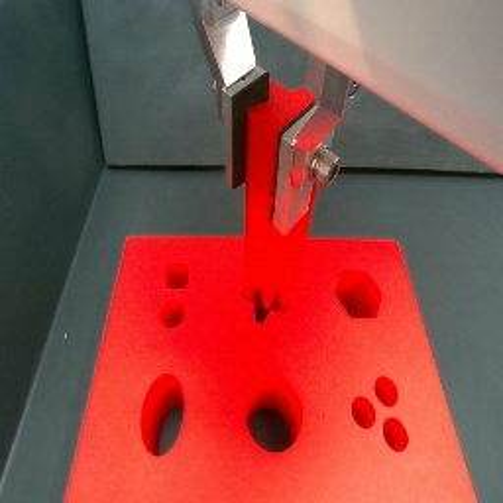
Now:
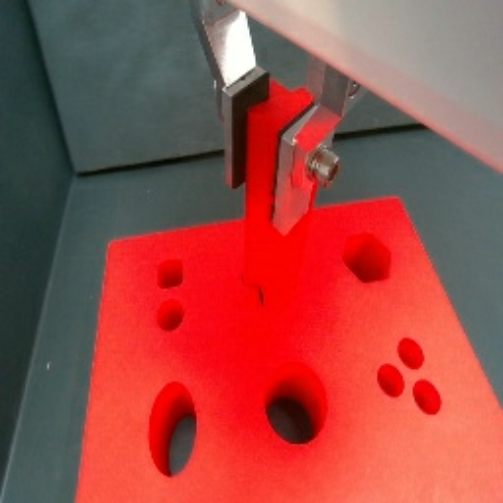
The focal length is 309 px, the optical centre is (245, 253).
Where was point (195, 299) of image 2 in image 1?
[196, 303]
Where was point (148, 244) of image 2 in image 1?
[161, 245]
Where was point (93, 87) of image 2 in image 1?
[129, 90]
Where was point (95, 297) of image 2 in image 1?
[110, 283]
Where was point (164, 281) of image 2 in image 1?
[170, 282]
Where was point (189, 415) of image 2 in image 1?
[179, 406]
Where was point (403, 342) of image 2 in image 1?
[381, 380]
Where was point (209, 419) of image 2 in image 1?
[195, 413]
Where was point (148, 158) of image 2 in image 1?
[171, 162]
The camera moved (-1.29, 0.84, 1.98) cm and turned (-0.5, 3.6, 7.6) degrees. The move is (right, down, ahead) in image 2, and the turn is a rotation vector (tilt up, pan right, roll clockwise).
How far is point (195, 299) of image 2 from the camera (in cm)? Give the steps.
Same point in image 1: (196, 303)
Lens distortion: small, but non-square pixels can throw off triangulation
Depth ~ 20.4 cm
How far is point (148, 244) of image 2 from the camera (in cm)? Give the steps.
Same point in image 1: (161, 245)
Lens distortion: small
Without the rotation = (161, 245) rotated by (0.5, -3.6, -7.6) degrees = (139, 255)
Disparity in y = 255 - 244 = 11 px
Pixels from centre = 255 - 253 = 2 px
Depth = (focal length * move down - pixels from centre * move ahead) / disparity = (309 * 0.84 - 2 * 1.98) / 11 = (259.56 - 3.96) / 11 = 255.6 / 11 = 23.2 cm
